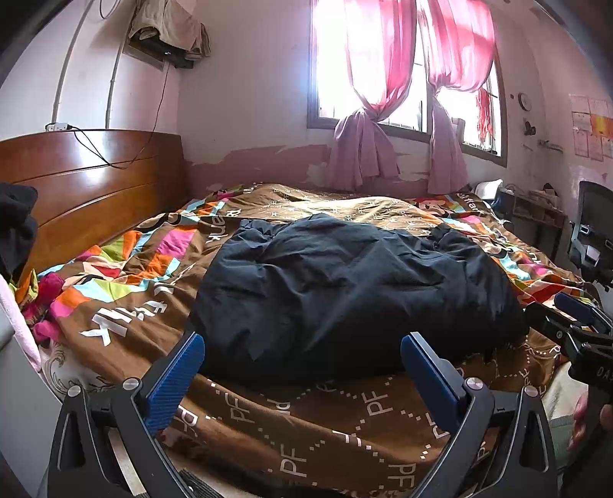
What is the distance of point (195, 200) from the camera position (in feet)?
4.79

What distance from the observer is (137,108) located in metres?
0.82

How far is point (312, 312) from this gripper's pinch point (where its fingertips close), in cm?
11.2

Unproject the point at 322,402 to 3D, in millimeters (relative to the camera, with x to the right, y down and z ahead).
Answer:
(21, 141, 216)

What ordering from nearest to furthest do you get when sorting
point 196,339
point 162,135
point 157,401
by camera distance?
1. point 157,401
2. point 196,339
3. point 162,135

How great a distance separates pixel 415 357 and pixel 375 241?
24.6cm

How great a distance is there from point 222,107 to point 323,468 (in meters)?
1.78

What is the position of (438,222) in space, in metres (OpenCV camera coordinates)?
(0.480, -0.154, 0.733)

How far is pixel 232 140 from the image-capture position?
1388 millimetres

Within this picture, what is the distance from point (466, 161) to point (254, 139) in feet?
5.27

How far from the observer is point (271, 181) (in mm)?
1511

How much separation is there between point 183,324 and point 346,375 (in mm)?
233

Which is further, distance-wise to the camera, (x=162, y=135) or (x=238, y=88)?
(x=238, y=88)

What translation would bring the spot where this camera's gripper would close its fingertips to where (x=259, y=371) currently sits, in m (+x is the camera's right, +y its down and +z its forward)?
(-0.041, 0.067, 0.081)

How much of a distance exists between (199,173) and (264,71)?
2.831 ft

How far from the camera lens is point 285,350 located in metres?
0.22

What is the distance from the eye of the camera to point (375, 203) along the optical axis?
0.89 metres

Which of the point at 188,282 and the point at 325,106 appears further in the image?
the point at 325,106

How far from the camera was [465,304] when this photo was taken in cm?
24.1

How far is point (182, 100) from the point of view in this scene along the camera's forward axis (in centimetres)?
123.0

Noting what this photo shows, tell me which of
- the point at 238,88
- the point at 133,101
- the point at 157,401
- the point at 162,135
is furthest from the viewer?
the point at 238,88

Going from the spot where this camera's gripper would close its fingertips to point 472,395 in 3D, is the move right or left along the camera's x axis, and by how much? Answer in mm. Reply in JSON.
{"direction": "right", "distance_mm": 58}

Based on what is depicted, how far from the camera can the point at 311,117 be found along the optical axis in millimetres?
1332

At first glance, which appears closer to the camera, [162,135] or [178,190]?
[162,135]

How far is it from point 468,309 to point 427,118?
5.633 ft

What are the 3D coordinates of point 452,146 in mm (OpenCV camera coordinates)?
(1090, -872, 1318)

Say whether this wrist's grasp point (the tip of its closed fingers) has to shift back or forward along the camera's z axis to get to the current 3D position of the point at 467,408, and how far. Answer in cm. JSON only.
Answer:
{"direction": "back", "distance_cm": 7.7}
